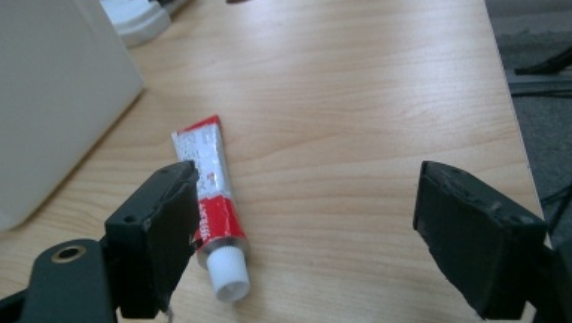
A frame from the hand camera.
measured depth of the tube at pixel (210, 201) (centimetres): 14
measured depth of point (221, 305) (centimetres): 13
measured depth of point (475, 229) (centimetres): 7
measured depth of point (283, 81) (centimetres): 24
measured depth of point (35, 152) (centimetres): 19
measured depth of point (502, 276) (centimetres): 7
